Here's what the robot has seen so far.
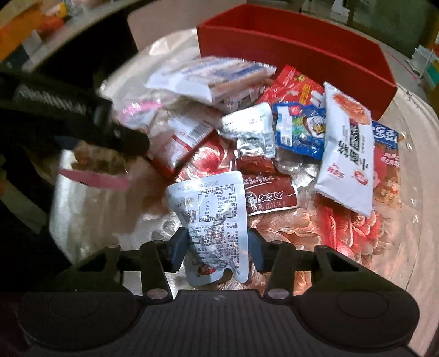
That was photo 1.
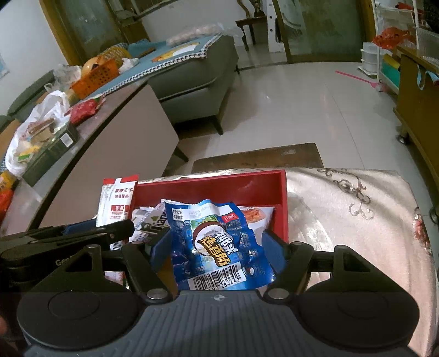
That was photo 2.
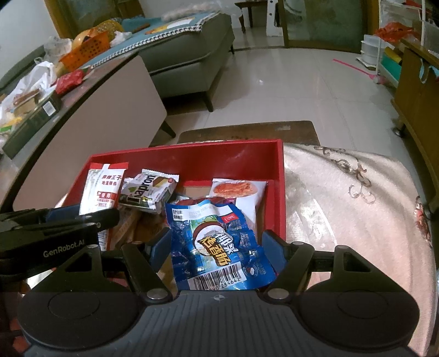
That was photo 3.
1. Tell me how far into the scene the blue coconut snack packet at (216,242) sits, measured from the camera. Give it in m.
0.137 m
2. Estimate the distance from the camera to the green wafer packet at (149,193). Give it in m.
0.234 m
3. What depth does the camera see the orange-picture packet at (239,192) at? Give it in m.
0.231 m
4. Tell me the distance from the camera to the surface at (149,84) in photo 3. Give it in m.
0.618 m
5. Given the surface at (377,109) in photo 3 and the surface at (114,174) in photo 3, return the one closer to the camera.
the surface at (114,174) in photo 3
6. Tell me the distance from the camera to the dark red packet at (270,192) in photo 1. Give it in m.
0.187 m
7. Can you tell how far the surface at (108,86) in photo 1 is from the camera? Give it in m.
0.285 m
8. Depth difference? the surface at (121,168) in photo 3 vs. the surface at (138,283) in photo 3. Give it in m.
0.140 m
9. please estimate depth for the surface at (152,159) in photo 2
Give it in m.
0.655 m
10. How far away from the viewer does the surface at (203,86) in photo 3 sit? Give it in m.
0.756 m
